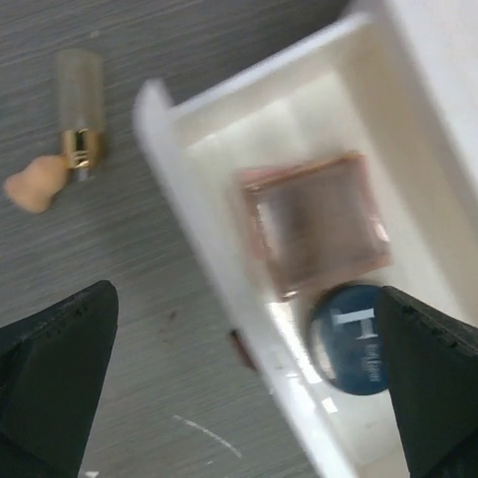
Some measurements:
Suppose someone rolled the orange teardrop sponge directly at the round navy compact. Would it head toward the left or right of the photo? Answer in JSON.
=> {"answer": "right"}
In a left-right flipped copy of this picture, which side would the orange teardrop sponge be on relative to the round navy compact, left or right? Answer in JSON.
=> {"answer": "right"}
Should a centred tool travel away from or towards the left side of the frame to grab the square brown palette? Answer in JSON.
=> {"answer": "away from"}
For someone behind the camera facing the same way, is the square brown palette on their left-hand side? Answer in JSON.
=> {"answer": "no"}
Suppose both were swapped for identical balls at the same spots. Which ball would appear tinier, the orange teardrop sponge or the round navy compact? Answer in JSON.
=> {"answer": "the orange teardrop sponge"}
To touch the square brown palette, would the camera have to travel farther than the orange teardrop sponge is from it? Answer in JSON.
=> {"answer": "no"}
